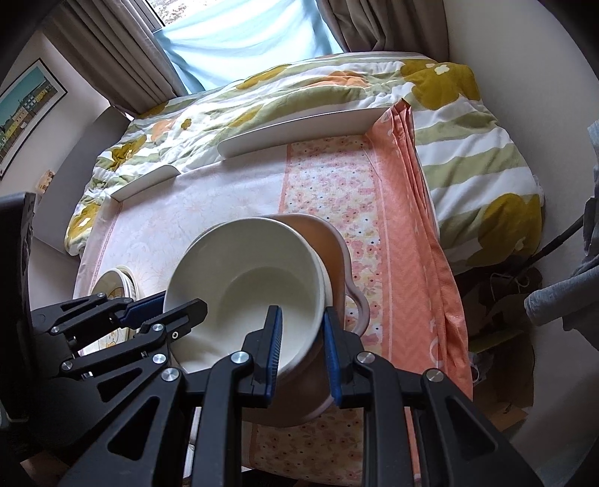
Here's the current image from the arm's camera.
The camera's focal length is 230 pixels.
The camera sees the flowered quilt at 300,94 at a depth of 524 millimetres.
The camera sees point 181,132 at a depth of 848 millimetres.
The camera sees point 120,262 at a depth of 328 millimetres.
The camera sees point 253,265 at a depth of 164 millimetres.
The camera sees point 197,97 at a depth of 1023 millimetres.
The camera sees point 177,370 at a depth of 65 millimetres.
